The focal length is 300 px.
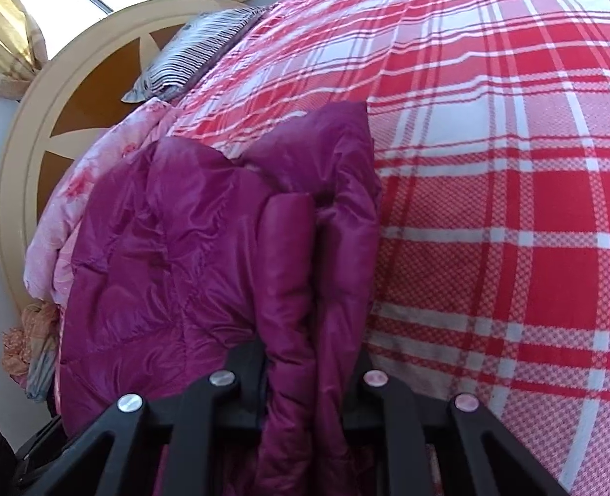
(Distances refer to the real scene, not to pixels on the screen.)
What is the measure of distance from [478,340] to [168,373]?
0.138m

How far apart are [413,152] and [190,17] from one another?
1.520 metres

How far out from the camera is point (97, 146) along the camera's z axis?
0.573 metres

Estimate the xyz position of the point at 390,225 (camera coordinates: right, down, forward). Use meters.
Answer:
(0.046, -0.012, 0.156)

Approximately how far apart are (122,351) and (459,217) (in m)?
0.188

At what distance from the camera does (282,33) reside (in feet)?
1.813

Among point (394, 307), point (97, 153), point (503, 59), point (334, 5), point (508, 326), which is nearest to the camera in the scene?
point (508, 326)

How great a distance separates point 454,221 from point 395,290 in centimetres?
4.4

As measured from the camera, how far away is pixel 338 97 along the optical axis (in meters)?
0.256

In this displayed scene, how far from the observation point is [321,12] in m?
0.482

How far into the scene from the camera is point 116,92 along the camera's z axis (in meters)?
0.917

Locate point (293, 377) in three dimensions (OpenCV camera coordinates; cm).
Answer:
(-0.3, 3.3, 7.2)

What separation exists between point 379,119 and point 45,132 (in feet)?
3.855

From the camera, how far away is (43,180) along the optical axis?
764 millimetres

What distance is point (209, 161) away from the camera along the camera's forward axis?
13.0 centimetres

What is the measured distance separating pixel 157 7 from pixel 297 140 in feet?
4.892

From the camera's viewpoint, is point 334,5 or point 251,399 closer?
point 251,399

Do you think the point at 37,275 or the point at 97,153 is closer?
the point at 37,275

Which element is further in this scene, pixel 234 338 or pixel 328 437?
pixel 234 338

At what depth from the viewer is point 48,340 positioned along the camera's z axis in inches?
26.61

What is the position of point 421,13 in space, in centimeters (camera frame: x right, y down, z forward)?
(14.0, -27.3, 25.5)

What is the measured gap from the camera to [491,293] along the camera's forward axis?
10.6 cm

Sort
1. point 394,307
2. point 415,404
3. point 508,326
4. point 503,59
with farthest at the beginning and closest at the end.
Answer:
1. point 503,59
2. point 394,307
3. point 508,326
4. point 415,404
